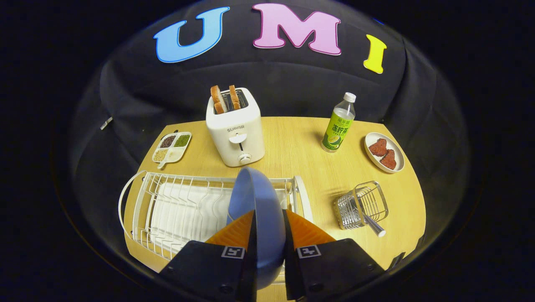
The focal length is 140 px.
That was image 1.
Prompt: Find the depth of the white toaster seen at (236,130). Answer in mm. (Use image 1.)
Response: Roughly 274 mm

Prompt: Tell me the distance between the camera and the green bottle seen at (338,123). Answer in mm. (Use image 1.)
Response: Roughly 327 mm

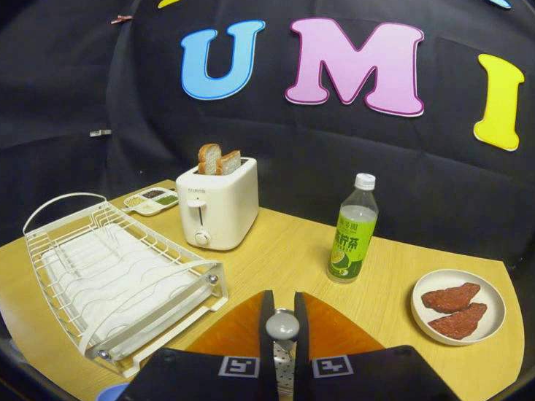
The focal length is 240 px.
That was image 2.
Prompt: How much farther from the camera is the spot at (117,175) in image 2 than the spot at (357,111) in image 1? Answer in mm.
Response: 331 mm

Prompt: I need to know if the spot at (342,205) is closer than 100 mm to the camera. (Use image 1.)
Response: No

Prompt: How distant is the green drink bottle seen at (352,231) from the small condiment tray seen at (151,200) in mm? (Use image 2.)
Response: Roughly 588 mm

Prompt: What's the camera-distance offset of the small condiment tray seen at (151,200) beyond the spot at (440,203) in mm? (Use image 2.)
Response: Roughly 157 mm

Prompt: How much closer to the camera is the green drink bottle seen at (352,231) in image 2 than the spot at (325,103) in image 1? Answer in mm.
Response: 214 mm

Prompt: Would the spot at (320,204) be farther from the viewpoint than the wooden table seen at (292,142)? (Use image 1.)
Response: No

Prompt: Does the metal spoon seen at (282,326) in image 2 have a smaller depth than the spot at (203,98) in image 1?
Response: Yes

